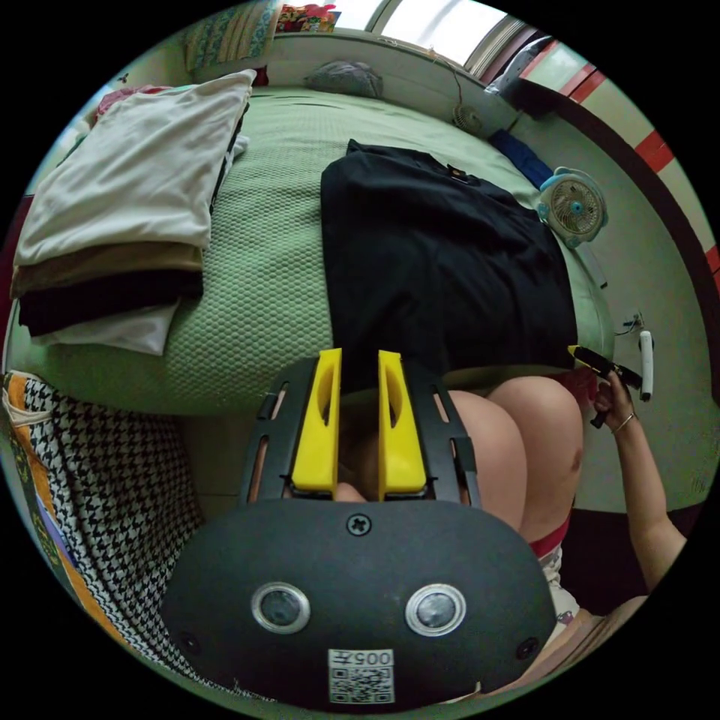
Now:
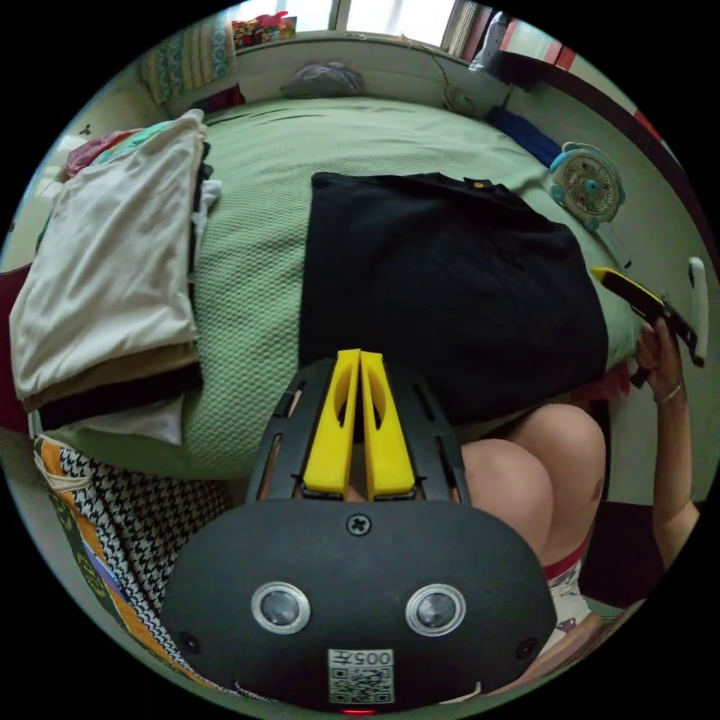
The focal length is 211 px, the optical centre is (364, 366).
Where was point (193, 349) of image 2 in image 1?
[201, 257]
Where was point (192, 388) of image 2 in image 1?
[189, 298]
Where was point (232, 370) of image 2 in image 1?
[236, 284]
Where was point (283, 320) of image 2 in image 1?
[294, 249]
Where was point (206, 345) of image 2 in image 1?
[212, 262]
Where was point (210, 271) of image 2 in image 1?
[228, 204]
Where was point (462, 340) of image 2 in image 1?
[449, 292]
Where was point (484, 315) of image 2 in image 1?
[468, 278]
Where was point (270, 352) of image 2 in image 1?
[277, 273]
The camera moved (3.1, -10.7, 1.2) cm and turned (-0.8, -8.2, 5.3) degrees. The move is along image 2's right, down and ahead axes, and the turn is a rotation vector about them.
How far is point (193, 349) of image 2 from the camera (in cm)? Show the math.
Match in image 1: (201, 257)
Lens distortion: too large to triangulate
Depth ~ 22.8 cm
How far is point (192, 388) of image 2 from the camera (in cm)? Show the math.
Match in image 1: (189, 298)
Lens distortion: too large to triangulate
Depth ~ 23.5 cm
